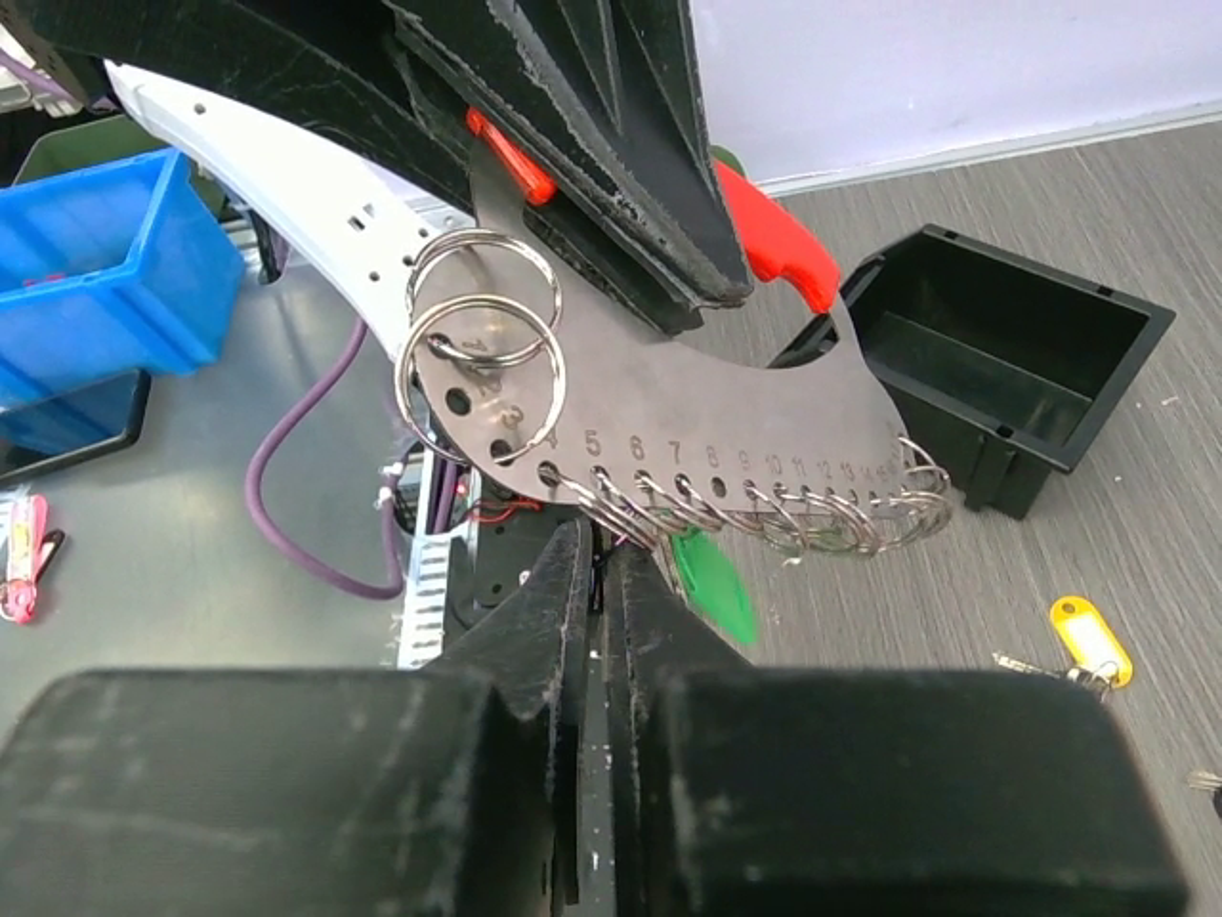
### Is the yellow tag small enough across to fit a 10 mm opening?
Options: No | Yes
No

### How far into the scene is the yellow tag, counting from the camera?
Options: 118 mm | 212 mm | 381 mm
381 mm

